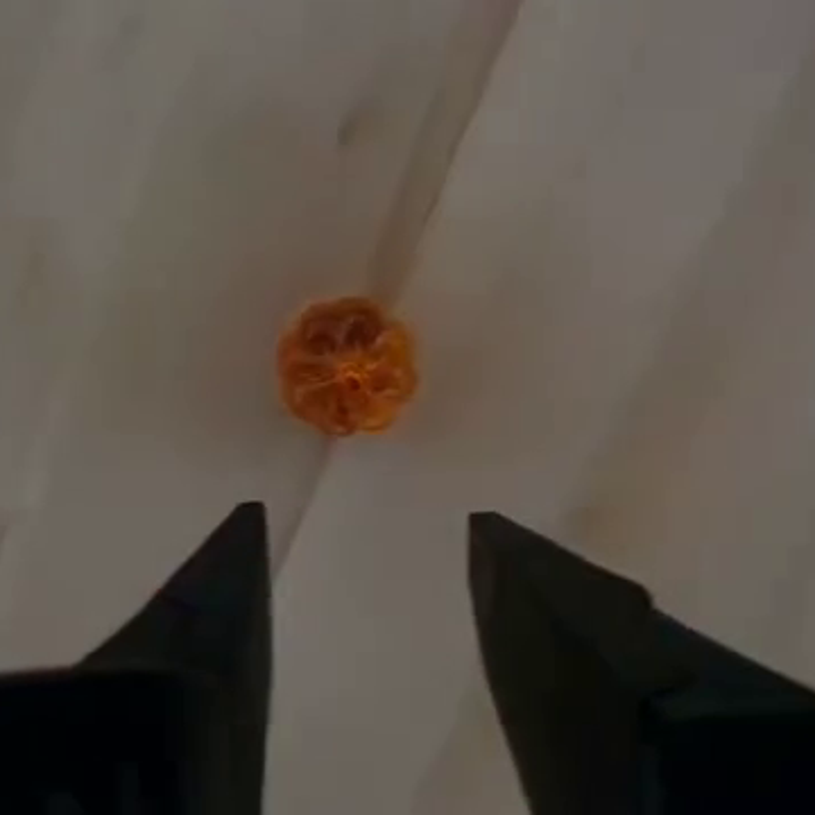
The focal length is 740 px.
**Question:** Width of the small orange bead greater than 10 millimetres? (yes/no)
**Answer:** Yes.

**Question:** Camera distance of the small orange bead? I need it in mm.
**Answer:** 128

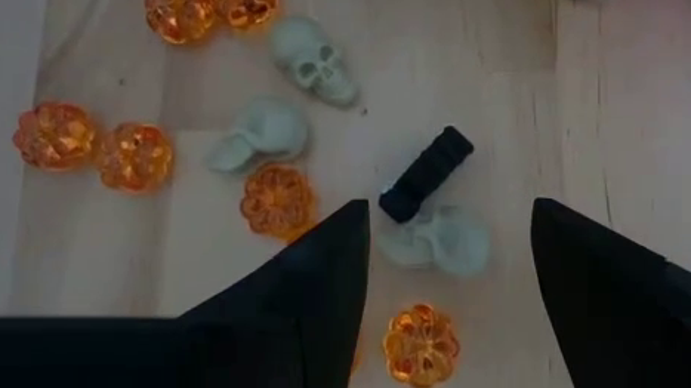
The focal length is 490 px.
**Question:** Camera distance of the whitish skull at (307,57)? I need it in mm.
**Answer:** 155

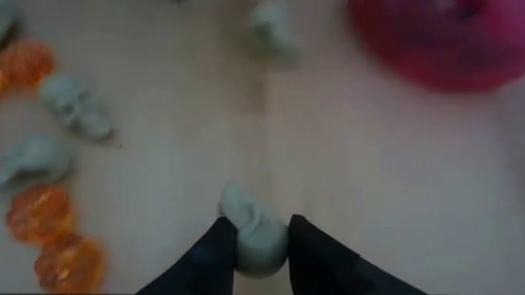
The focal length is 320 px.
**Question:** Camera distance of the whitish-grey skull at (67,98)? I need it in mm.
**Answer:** 129

